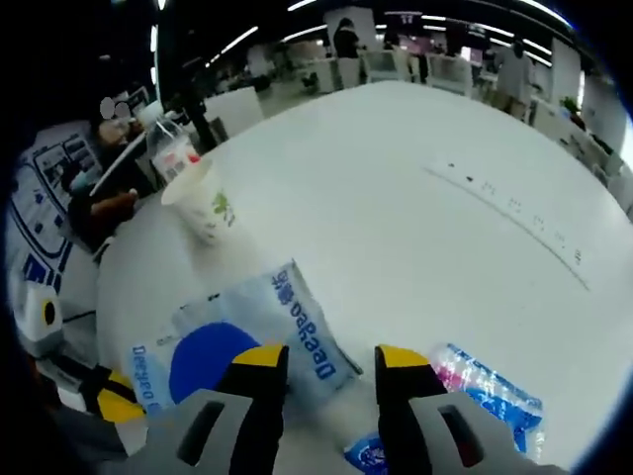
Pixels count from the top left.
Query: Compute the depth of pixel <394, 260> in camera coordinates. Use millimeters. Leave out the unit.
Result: 175
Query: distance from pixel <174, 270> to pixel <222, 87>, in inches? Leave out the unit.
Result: 184.9
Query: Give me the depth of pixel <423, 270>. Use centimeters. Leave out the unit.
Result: 16.4
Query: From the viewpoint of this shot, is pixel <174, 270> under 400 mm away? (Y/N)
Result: Y.
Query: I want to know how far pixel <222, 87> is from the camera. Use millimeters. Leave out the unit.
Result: 2942
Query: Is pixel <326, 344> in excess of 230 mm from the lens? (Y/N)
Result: N.
